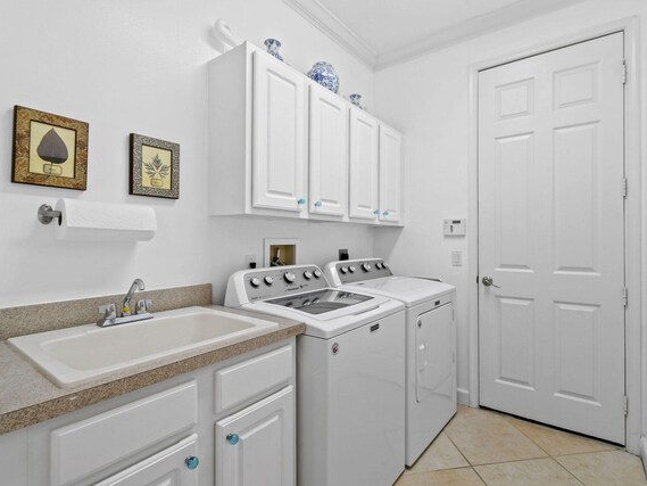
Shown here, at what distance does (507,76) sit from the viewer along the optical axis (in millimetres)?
2482

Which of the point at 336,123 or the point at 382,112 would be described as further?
the point at 382,112

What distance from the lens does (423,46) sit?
2824mm

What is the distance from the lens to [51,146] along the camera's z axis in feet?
4.50

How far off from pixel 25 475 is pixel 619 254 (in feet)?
9.02

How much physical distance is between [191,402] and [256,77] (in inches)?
54.8

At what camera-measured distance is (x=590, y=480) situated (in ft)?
5.94

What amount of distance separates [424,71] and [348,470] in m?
2.77

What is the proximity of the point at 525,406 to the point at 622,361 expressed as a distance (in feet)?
2.13

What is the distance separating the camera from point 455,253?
106 inches

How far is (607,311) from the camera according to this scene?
2.12 meters

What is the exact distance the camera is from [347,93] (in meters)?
2.87

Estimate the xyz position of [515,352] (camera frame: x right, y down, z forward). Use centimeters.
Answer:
(131, 74, 244)

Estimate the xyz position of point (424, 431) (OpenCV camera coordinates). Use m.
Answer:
(0.58, 1.08, 2.07)

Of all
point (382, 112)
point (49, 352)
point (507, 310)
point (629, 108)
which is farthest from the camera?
point (382, 112)

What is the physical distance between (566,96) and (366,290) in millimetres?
1775

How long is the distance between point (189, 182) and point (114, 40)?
642 millimetres

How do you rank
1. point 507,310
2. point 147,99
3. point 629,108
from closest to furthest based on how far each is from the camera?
point 147,99, point 629,108, point 507,310

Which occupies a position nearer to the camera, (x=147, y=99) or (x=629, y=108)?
(x=147, y=99)

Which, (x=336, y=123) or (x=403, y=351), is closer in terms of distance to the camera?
(x=403, y=351)

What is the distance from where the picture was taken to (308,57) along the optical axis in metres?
2.51

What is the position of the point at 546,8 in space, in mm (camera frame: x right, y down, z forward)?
(1450, -1522, 2320)

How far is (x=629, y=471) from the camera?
6.14ft
